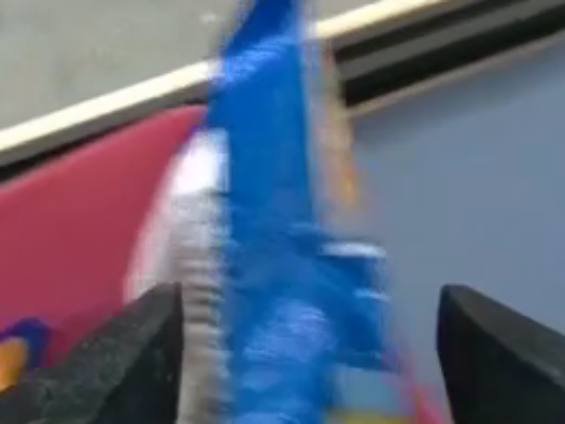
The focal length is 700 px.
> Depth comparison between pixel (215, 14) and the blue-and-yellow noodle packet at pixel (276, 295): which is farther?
pixel (215, 14)
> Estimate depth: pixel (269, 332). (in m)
around 0.097 m
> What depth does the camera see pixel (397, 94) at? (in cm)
around 25.5 cm
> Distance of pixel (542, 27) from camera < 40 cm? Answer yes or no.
yes
